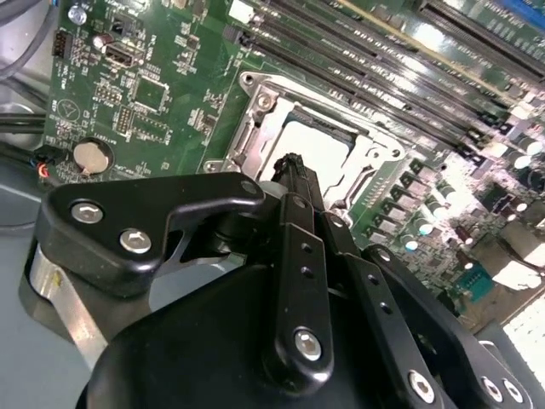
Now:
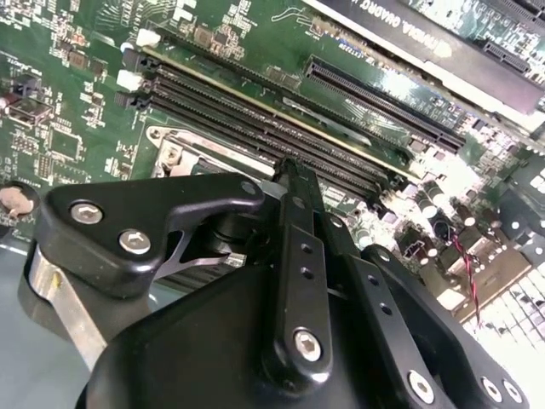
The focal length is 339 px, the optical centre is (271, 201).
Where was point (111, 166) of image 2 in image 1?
[196, 118]
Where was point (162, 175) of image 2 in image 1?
[251, 125]
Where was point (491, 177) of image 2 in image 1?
out of view
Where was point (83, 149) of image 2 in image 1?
[168, 99]
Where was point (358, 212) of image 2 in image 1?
[445, 166]
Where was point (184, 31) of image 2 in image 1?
out of view
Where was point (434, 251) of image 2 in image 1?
[523, 206]
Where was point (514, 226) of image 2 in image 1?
out of view
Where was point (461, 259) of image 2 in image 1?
out of view
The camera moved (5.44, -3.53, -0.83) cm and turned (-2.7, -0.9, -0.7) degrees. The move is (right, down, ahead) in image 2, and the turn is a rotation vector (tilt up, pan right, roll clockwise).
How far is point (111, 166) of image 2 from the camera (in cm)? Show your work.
In image 1: (196, 118)
Lens distortion: small
Without the rotation = (196, 118) rotated by (2.7, 0.9, 0.7) degrees = (202, 100)
Disparity in x = 202 - 111 = 91 px
Pixels from centre = 202 - 271 = -69 px
Depth = (focal length * move right - pixels from centre * move ahead) / disparity = (339 * 5.44 - (-69) * (-0.83)) / 91 = (1844.16 - 57.27) / 91 = 1786.89 / 91 = 19.6 cm
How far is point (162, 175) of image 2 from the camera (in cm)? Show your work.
In image 1: (251, 125)
Lens distortion: small
Without the rotation = (251, 125) rotated by (2.7, 0.9, 0.7) degrees = (257, 108)
Disparity in x = 257 - 162 = 95 px
Pixels from centre = 257 - 271 = -14 px
Depth = (focal length * move right - pixels from centre * move ahead) / disparity = (339 * 5.44 - (-14) * (-0.83)) / 95 = (1844.16 - 11.62) / 95 = 1832.54 / 95 = 19.3 cm
